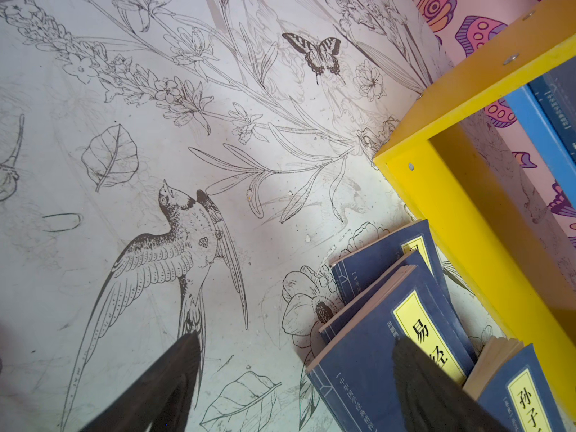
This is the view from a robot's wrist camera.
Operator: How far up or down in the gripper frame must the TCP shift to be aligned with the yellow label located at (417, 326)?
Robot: down: 9.8 cm
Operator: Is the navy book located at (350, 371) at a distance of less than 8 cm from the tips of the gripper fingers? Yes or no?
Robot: no
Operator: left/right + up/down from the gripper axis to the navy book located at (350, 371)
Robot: right: 4.5 cm; down: 10.4 cm
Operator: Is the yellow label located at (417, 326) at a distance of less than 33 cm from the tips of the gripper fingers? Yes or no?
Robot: yes
